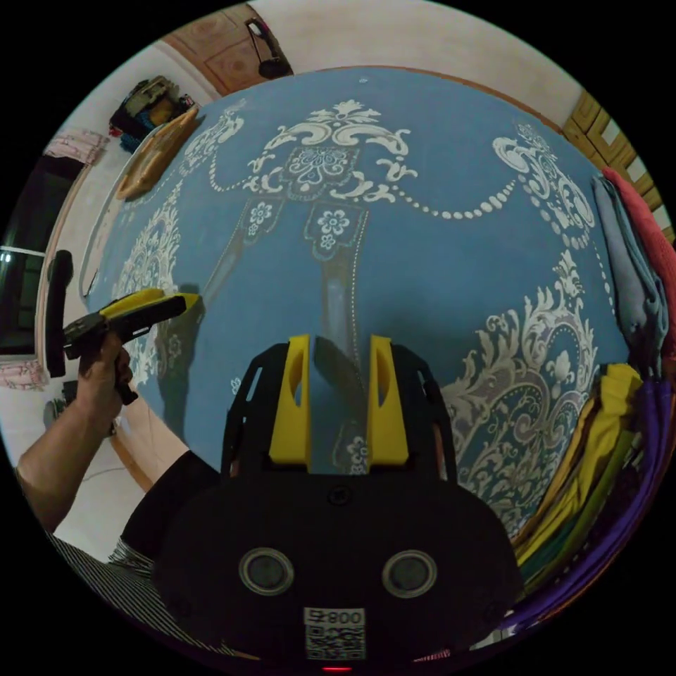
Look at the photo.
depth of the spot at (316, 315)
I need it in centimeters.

34.6 centimeters.

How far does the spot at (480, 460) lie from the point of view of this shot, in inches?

I'd say 11.3 inches.

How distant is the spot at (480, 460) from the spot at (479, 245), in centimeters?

Looks like 41.0 centimeters.

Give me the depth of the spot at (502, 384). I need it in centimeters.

About 28.5 centimeters.

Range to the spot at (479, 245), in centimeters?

Somewhere near 28.9 centimeters.

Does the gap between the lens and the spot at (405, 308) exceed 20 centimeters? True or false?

true

